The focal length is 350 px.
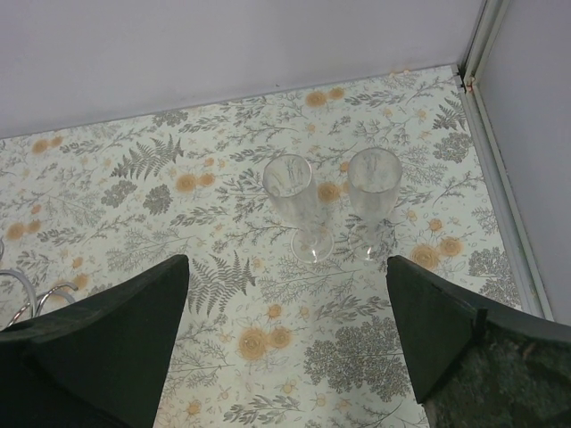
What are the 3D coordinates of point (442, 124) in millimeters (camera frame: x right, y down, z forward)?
(263, -160, 593)

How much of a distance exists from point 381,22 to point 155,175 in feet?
1.584

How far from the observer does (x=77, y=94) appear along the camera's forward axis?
2.270ft

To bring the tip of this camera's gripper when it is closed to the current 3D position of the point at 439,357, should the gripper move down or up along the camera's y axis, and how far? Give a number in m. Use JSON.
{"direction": "down", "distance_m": 0.020}

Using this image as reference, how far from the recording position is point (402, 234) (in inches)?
20.85

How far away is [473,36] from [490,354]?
0.685m

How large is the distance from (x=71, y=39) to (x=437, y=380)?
0.722m

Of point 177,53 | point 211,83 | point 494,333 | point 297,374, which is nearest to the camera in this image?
point 494,333

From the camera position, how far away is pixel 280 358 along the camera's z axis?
0.492 m

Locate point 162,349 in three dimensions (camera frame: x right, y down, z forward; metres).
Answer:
(-0.043, 0.045, 0.118)

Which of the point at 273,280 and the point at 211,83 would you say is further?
the point at 211,83

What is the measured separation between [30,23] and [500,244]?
80.1 centimetres

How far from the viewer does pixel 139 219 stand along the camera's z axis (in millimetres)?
633

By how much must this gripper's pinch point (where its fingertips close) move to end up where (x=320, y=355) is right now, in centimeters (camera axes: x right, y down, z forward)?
(4.5, 17.2, 33.5)

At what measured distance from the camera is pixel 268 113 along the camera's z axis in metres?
0.674

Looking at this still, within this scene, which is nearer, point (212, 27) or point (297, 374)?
point (297, 374)

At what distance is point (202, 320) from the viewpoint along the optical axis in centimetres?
53.6

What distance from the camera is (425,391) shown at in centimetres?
10.6

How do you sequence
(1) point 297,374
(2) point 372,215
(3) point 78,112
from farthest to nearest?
(3) point 78,112, (1) point 297,374, (2) point 372,215

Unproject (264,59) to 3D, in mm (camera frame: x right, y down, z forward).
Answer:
(-44, -288, 631)

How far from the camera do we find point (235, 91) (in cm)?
69.9

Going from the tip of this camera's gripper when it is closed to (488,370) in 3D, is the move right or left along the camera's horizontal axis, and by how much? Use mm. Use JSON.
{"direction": "right", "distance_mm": 43}

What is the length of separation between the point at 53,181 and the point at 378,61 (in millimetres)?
688

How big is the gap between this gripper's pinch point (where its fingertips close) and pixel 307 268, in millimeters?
393

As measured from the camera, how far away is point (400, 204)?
54.9 cm

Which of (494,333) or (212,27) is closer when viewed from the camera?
(494,333)

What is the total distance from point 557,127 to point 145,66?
0.659m
